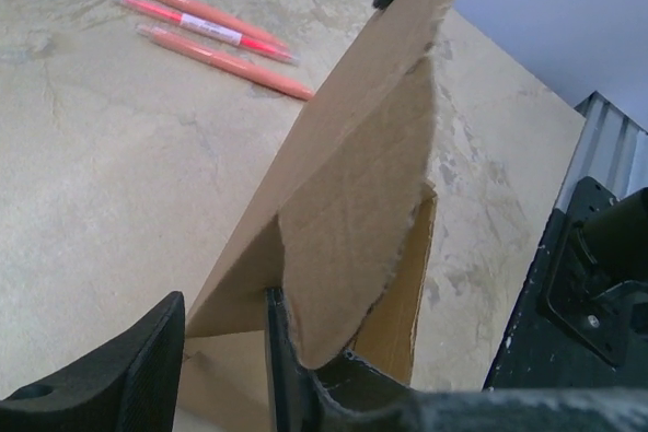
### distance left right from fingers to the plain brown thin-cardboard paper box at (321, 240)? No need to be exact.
Right: 20 mm

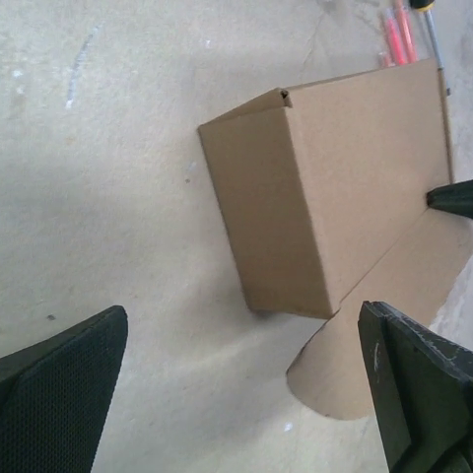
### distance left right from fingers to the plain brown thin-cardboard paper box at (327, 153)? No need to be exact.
Right: 32 mm

